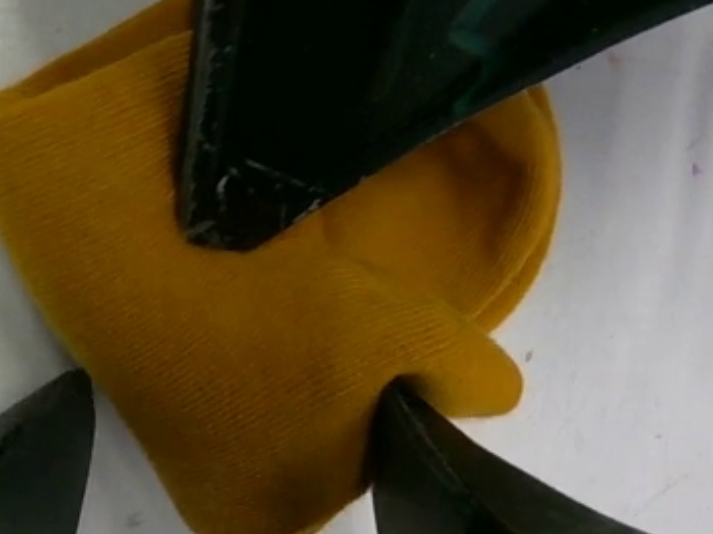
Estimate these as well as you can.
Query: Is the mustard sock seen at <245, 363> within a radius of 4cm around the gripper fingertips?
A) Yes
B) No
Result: A) Yes
